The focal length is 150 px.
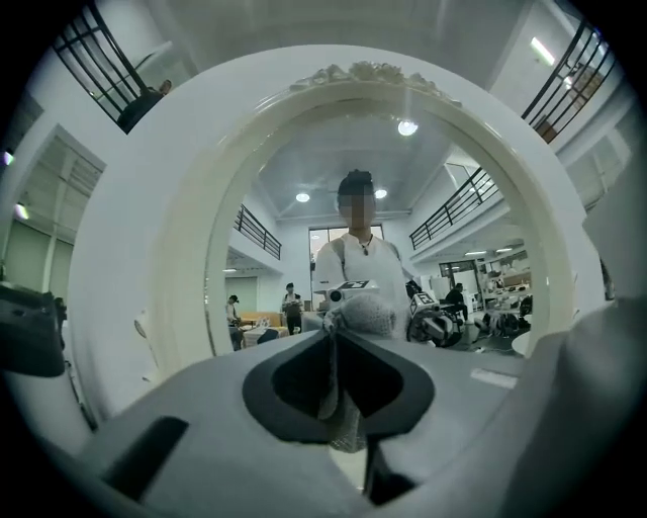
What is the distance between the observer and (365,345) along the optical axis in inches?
3.14

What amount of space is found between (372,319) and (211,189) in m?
0.20

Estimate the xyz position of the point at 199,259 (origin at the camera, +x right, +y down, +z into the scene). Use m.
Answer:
(-0.122, 0.003, 0.122)

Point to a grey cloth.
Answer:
(351, 419)

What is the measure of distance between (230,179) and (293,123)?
129mm

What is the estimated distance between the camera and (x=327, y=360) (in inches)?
3.78

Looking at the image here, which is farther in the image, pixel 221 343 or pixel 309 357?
pixel 221 343

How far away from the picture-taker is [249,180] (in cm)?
17.2

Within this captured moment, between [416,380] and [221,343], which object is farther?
[221,343]

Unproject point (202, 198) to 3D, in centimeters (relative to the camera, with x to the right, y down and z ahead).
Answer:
(-13.0, -6.0, 12.8)

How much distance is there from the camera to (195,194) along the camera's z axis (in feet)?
0.41

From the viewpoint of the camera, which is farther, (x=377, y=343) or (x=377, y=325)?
(x=377, y=325)

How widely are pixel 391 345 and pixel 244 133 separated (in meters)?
0.25

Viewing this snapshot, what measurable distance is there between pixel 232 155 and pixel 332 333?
0.694 feet

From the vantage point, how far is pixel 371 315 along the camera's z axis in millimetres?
111

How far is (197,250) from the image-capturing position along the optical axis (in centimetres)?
12.2

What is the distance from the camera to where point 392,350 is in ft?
0.23

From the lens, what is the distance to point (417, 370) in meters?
0.05
